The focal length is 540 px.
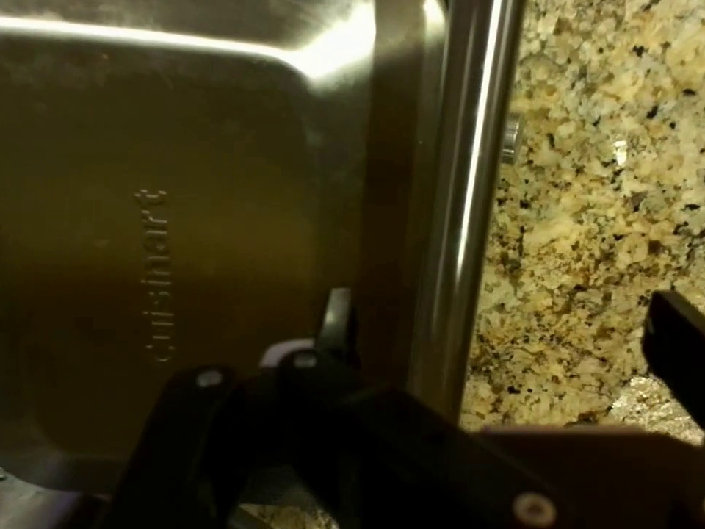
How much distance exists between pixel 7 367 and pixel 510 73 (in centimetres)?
25.6

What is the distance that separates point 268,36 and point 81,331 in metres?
0.151

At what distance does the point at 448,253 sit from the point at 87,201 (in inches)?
5.83

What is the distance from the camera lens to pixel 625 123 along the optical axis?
1.068 ft

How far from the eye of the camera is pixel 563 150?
33.7 centimetres

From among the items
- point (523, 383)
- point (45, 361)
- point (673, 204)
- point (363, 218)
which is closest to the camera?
point (363, 218)

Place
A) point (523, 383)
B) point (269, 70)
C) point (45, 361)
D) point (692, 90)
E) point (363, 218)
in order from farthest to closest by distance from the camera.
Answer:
1. point (523, 383)
2. point (692, 90)
3. point (45, 361)
4. point (363, 218)
5. point (269, 70)

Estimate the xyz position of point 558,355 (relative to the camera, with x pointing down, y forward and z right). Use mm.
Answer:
(68, 392, 154)

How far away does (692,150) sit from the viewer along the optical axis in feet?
1.069

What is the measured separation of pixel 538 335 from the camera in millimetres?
388

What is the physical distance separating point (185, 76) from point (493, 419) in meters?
0.338

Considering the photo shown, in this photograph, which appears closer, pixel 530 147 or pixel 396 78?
pixel 396 78

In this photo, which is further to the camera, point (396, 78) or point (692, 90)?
point (692, 90)

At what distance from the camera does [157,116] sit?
207 millimetres

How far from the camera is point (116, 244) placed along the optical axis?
0.228 meters

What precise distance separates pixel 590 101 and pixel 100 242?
282 millimetres

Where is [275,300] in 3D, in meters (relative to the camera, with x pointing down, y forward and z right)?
(0.015, 0.234, -0.033)

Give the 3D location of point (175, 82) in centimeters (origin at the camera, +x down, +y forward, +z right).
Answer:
(-6.6, 20.2, -6.3)

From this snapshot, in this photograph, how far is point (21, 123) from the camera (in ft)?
0.700

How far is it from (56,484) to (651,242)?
15.08 inches

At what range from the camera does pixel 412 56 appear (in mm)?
203

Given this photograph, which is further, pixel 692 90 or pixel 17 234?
pixel 692 90

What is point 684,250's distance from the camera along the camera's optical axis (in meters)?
0.350
